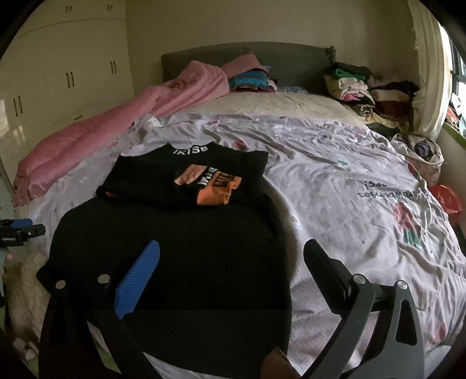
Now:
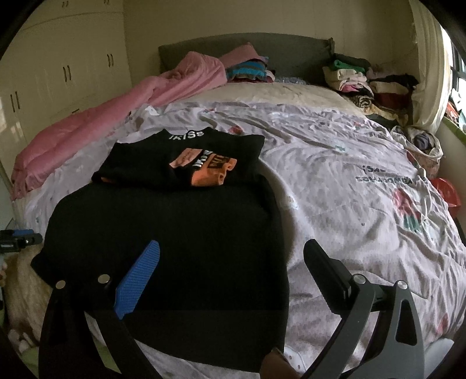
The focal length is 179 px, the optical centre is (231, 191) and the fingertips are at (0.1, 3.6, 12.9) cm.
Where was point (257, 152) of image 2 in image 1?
[261, 170]
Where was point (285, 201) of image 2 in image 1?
[289, 221]
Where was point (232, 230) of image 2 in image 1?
[238, 250]
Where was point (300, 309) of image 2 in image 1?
[302, 325]
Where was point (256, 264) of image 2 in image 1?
[261, 283]
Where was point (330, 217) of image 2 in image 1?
[332, 236]
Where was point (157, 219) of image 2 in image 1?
[163, 237]
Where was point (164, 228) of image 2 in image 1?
[169, 244]
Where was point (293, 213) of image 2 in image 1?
[296, 233]
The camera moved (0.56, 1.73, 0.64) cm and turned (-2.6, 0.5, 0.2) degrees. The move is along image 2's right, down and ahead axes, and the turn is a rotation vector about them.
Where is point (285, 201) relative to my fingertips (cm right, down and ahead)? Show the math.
Same point in image 1: (289, 221)
Lens distortion: too large to triangulate
Depth ≈ 24.1 cm
Right of the camera ≈ 7.5 cm
Down from the camera ≈ 1.4 cm
Offset = (right, down, depth) - fingertips = (7.5, 1.4, 24.1) - (0.1, 3.6, 12.9) = (7.4, -2.2, 11.2) cm
Is that point where the fingertips would close? no
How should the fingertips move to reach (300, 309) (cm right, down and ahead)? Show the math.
Same point in image 1: (302, 325)
Lens distortion: too large to triangulate
Depth ≈ 14.5 cm
Right of the camera ≈ 7.1 cm
Down from the camera ≈ 12.2 cm
Offset = (right, down, depth) - fingertips = (7.1, 12.2, 14.5) - (0.1, 3.6, 12.9) = (7.0, 8.6, 1.6) cm
Is that point where the fingertips would close? no
